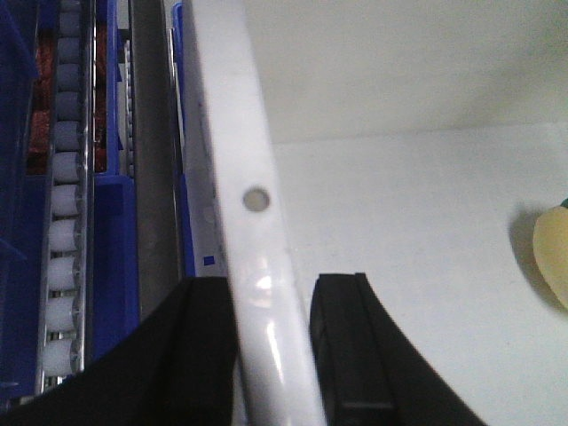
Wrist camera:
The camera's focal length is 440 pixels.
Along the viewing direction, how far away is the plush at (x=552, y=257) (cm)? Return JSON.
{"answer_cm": 31.7}
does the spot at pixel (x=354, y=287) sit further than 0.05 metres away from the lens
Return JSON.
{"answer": true}
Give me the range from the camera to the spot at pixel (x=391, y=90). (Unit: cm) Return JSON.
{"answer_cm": 30.4}
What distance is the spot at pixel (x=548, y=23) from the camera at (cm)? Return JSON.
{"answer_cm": 27.1}
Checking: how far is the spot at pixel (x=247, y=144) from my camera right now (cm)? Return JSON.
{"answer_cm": 10.0}
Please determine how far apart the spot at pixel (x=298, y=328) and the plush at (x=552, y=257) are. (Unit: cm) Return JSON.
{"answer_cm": 30.3}
